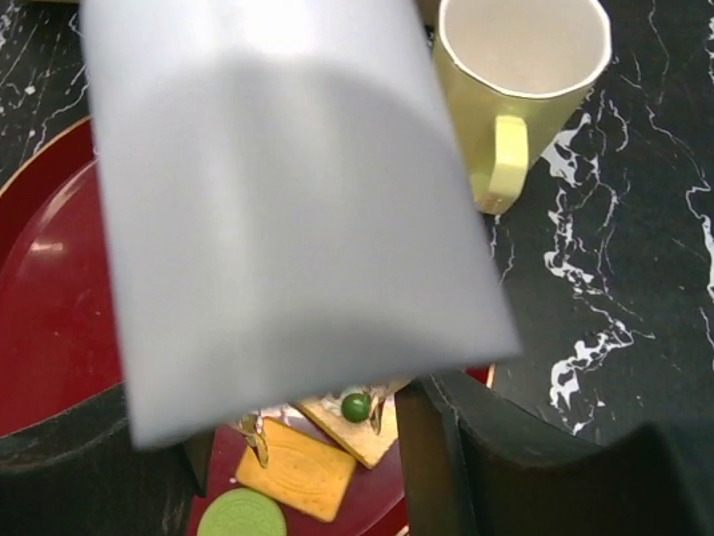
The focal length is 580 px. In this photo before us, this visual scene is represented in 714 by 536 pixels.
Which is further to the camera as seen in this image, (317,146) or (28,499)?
(317,146)

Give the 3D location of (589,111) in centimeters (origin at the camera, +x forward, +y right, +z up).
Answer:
(39.7, 15.8, 10.6)

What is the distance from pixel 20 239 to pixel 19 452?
1.057 ft

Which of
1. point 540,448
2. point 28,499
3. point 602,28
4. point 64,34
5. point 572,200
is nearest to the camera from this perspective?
point 28,499

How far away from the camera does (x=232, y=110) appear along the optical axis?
0.09 meters

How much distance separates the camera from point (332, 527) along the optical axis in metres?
0.29

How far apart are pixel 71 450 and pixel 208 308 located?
2.5cm

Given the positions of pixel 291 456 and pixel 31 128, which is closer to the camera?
pixel 291 456

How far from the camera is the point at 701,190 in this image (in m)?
0.38

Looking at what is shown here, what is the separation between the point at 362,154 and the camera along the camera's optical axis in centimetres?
8.9

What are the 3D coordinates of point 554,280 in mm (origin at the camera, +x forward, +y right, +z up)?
(352, 119, -8)

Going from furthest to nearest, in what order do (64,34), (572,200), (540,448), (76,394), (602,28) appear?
(64,34) > (572,200) > (76,394) > (602,28) > (540,448)

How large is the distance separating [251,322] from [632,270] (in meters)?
0.33

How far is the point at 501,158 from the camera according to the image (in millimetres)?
266

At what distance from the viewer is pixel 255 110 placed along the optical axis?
0.09m

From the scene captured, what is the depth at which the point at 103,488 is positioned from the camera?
0.07 m

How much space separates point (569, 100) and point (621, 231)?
127mm

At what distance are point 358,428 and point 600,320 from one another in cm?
15.8

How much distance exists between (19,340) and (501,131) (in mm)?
286

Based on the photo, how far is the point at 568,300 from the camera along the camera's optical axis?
0.35 metres

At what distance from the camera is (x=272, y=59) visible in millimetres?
89

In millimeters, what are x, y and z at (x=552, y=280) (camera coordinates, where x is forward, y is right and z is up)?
(352, 117, -8)

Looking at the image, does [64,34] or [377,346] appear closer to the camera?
[377,346]
